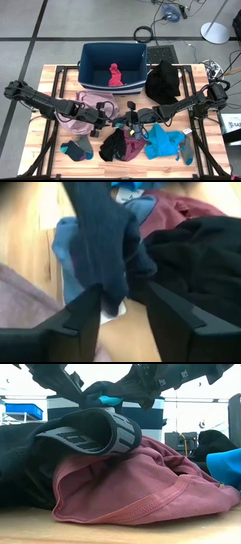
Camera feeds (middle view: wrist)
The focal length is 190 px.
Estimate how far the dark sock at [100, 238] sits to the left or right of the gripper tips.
left by 1.4 cm

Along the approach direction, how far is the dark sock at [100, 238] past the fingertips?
0.6 cm

